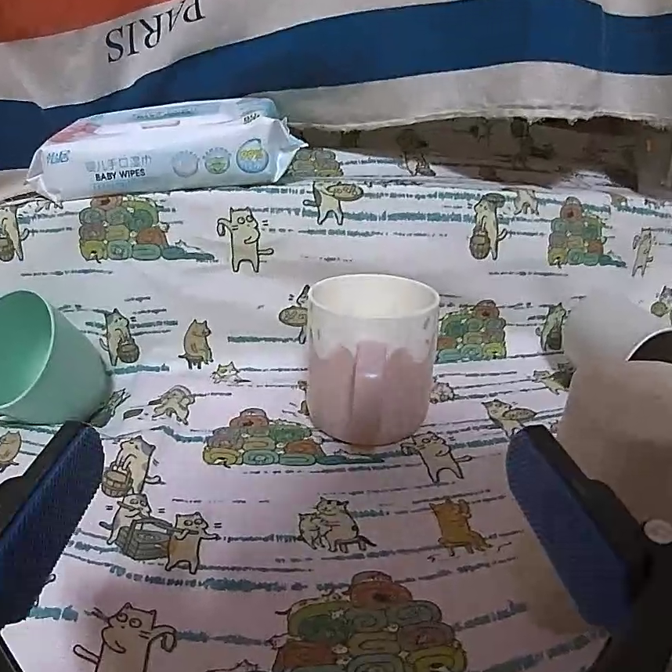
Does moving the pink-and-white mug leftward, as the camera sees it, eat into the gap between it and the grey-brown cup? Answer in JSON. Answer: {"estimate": "no"}
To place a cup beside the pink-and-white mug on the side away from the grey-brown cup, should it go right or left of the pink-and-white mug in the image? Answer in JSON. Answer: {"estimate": "left"}
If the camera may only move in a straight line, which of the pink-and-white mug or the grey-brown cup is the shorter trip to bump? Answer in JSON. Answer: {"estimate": "the grey-brown cup"}
